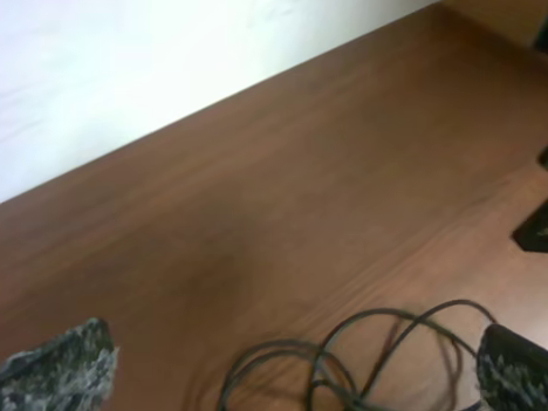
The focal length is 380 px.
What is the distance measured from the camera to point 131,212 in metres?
0.54

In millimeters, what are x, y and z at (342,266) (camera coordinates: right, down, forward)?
(90, 79, 490)

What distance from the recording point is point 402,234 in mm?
516

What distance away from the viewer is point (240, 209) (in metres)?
0.54

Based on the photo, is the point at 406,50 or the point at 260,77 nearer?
the point at 260,77

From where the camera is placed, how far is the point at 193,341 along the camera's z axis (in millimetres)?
439

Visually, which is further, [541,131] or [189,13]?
[541,131]

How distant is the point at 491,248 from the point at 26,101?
628 mm

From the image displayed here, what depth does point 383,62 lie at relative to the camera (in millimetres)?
743

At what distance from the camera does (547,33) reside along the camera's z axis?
0.18 m

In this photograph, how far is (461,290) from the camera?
46.7 cm

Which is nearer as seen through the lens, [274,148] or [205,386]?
[205,386]

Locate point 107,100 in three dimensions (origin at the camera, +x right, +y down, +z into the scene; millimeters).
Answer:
(-230, -146, 544)

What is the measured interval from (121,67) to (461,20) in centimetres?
75.2

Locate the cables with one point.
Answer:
(397, 313)

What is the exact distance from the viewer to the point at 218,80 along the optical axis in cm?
64.2

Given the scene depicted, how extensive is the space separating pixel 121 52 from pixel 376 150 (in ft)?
1.29

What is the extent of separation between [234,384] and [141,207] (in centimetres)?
27.3
